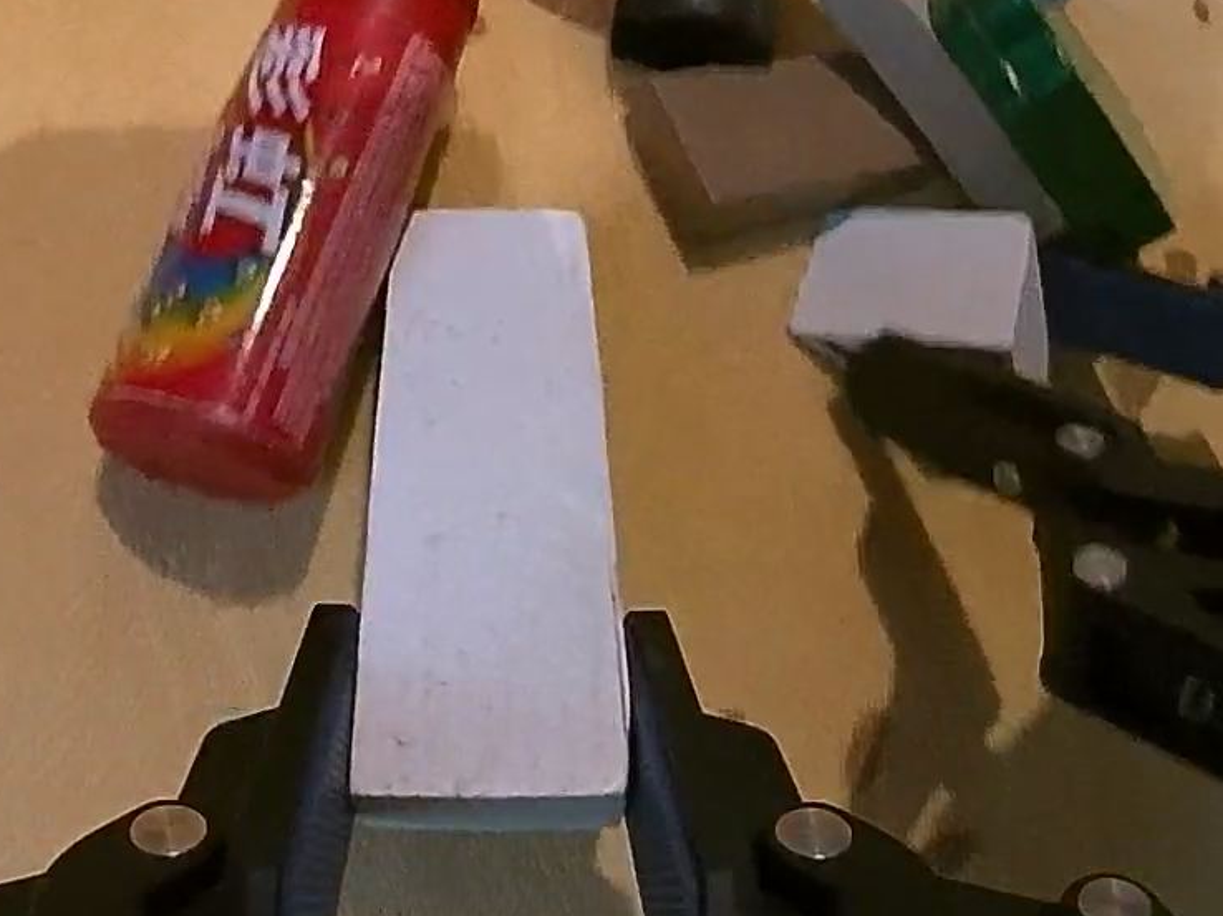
1. If the box drawn around the red candy tube is expanded until it covers the long white block at 491,492 too, which vertical edge of the box stays where it was, the right or left one?
Options: right | left
left
2. Name the side of the long white block at 491,492 where the red candy tube is, right or left.
Options: right | left
left
